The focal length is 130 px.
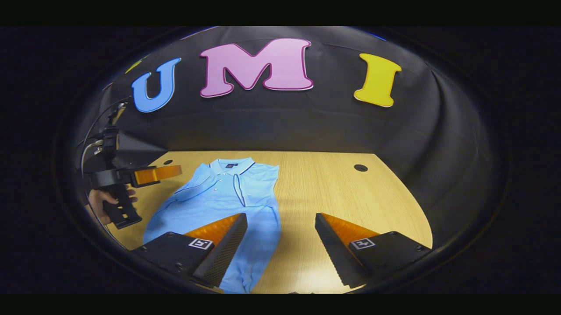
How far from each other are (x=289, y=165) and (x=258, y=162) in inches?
4.81

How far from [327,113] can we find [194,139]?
0.621 meters

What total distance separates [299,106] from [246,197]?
0.377 m

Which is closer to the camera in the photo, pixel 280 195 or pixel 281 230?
pixel 281 230

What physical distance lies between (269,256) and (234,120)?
1.689 ft

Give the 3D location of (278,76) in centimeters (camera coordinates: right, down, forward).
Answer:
(-0.6, -32.9, 31.6)

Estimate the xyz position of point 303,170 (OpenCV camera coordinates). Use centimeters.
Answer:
(7.9, 1.0, 47.0)

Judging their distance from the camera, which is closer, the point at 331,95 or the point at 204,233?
the point at 204,233

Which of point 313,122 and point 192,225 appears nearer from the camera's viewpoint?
point 192,225

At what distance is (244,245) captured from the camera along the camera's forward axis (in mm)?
226

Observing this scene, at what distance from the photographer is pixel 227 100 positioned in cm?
38.9

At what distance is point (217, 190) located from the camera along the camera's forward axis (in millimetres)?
379

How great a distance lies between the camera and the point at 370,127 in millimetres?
442

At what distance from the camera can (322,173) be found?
17.77 inches

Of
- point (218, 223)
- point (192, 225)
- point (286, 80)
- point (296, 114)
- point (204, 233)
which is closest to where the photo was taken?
point (204, 233)

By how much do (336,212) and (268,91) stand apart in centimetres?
46.1

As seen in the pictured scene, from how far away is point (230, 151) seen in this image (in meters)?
0.603

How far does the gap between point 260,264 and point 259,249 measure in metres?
0.043

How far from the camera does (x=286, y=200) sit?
0.348 meters

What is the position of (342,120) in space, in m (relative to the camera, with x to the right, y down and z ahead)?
(0.241, -0.211, 0.439)

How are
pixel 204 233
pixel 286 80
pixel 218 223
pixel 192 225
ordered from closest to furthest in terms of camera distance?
1. pixel 204 233
2. pixel 218 223
3. pixel 192 225
4. pixel 286 80

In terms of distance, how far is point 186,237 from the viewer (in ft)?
0.216

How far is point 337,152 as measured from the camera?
579 millimetres
